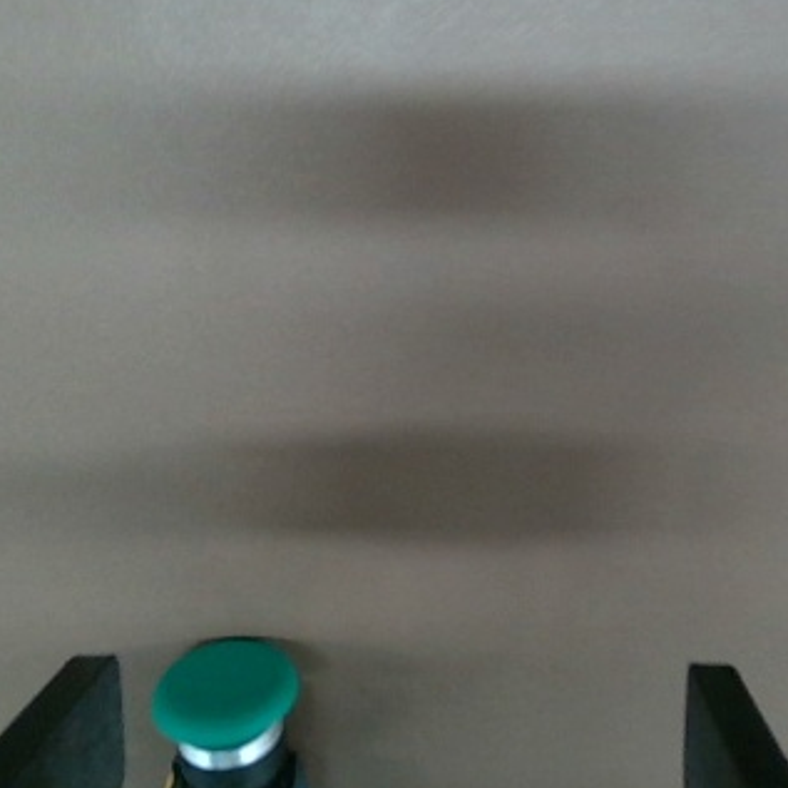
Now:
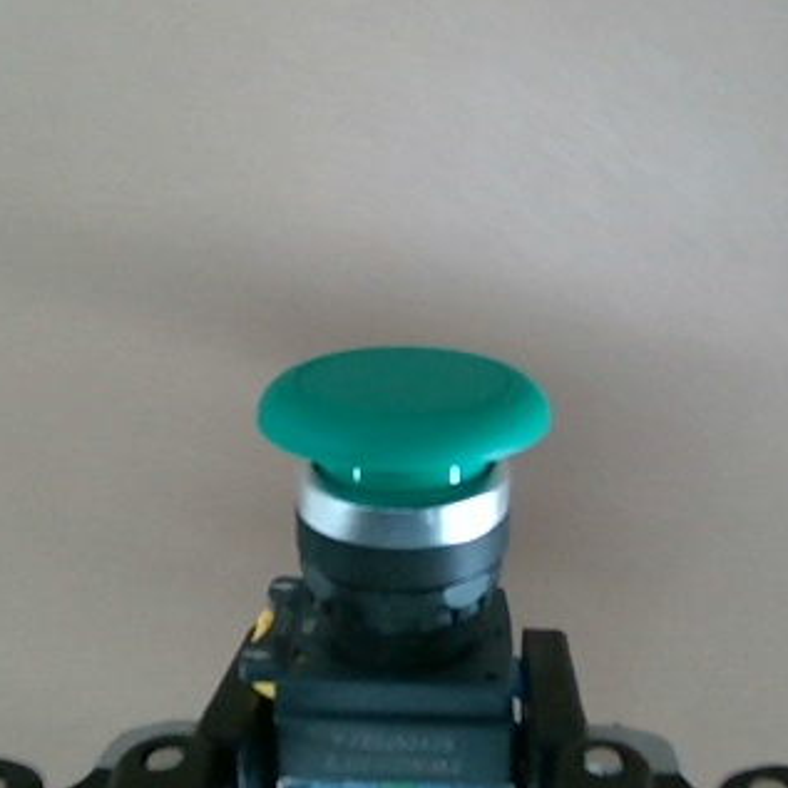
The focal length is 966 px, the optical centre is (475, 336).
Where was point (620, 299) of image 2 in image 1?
out of view
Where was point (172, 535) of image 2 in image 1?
out of view
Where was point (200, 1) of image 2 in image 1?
out of view
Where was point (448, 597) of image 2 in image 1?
moved
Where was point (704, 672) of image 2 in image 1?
[237, 592]
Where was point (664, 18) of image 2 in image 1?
out of view
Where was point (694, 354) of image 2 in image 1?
[30, 185]
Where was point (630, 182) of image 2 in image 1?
out of view
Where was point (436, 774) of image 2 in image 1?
moved
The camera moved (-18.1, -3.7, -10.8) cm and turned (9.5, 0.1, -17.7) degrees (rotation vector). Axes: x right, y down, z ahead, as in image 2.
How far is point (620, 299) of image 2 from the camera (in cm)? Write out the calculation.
Same point in image 1: out of view, so can't triangulate
Depth: about 35.2 cm
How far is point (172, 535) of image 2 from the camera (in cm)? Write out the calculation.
Same point in image 1: out of view, so can't triangulate
Depth: about 37.0 cm
